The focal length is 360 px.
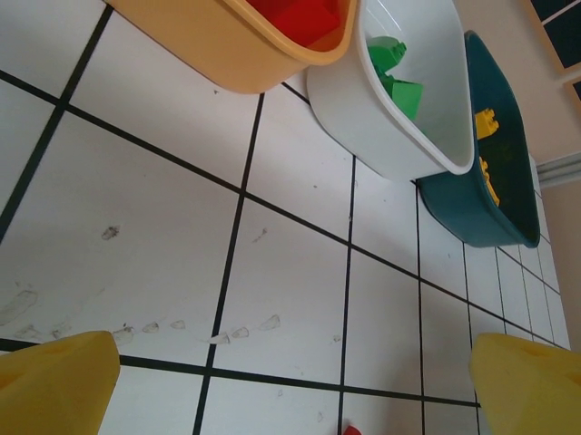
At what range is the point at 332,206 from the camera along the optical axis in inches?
10.62

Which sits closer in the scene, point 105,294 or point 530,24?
point 105,294

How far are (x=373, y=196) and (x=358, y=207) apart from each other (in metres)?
0.028

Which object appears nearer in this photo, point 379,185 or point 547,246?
point 379,185

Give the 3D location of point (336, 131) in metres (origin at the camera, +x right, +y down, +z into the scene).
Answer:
(0.037, -0.068, 0.276)

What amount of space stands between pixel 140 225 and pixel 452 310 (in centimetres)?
31.4

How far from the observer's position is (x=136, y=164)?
17.5 centimetres

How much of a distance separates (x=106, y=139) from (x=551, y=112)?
759 mm

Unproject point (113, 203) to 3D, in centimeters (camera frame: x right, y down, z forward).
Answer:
(-8.1, -0.7, 16.4)

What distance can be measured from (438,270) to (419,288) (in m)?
0.045

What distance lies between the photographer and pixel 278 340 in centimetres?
20.7

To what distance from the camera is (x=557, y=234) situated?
2.413 ft

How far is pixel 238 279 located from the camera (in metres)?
0.199

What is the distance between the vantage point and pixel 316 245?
248mm

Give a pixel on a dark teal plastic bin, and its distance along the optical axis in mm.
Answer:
(472, 208), 336 mm

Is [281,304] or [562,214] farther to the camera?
[562,214]

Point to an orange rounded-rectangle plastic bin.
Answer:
(210, 46)

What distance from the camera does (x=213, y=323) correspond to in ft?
0.600

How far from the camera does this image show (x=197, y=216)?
19.2 cm
